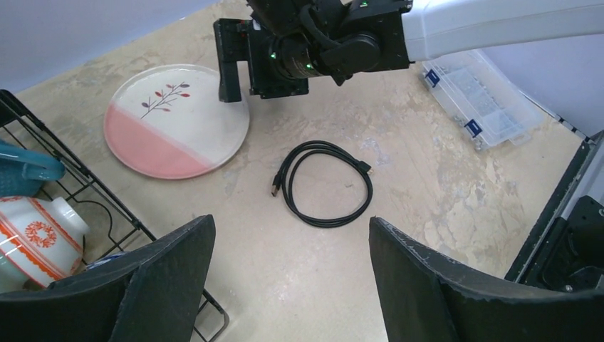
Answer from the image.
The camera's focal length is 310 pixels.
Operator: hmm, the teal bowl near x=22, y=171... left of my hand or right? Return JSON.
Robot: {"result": "left"}
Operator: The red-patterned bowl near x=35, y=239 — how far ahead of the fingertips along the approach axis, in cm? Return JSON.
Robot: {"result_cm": 6.1}
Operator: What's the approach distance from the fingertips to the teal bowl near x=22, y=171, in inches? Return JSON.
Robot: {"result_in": 5.9}
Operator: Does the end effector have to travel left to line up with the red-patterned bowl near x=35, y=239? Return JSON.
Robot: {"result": true}
